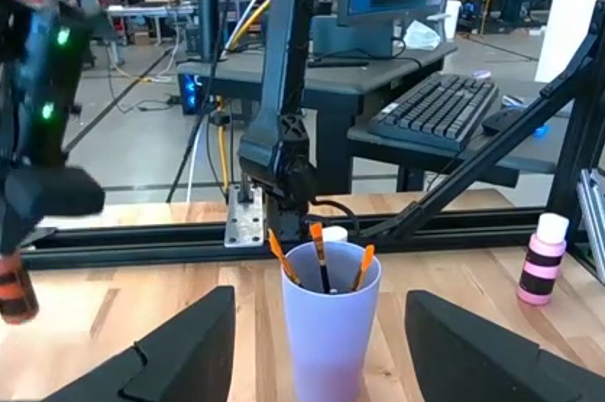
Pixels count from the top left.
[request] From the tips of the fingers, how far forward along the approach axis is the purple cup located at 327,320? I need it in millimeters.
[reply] 204 mm
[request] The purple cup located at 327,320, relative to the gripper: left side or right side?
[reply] right
